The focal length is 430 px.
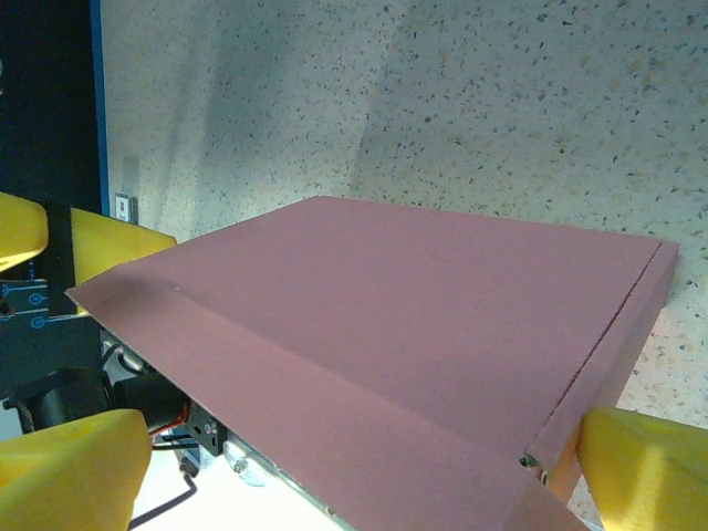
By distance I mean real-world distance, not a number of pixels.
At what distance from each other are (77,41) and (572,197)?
0.755 m

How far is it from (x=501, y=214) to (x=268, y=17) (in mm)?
247

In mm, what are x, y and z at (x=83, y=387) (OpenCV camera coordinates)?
(-261, 113, 411)

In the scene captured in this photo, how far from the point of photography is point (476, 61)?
217 mm

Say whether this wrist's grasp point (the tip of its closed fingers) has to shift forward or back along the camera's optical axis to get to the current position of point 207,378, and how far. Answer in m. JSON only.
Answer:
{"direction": "forward", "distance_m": 0.022}

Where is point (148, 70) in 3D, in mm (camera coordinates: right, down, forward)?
(-239, -231, 495)

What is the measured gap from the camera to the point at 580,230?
17.9 centimetres

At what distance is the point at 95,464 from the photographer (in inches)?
3.00

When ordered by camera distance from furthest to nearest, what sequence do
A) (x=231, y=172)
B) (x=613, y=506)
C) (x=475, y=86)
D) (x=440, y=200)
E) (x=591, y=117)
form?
(x=231, y=172) > (x=440, y=200) > (x=475, y=86) > (x=591, y=117) > (x=613, y=506)

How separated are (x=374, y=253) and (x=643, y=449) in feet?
0.383

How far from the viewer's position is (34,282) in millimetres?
223

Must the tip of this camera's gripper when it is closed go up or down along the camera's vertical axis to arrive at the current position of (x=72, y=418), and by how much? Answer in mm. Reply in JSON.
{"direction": "down", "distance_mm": 100}

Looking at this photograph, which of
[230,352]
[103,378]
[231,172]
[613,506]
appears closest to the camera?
[613,506]

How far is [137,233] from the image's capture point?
0.751 feet

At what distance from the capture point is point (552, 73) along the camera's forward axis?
0.192 m

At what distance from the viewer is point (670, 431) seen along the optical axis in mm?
76

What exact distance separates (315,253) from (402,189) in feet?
0.313

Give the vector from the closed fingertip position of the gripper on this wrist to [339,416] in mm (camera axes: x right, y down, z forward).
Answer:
(-5, -2, 3)

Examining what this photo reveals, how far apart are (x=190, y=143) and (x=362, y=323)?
38.2cm

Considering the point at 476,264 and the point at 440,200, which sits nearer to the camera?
the point at 476,264

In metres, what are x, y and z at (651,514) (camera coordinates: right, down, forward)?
(0.049, 0.041, 0.072)

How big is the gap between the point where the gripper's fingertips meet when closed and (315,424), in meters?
0.010

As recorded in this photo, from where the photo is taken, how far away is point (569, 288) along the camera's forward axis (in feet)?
0.440

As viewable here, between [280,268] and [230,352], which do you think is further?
[280,268]

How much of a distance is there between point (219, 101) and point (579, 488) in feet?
1.287

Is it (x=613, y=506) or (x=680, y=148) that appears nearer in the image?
(x=613, y=506)

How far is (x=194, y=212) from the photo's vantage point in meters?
0.447
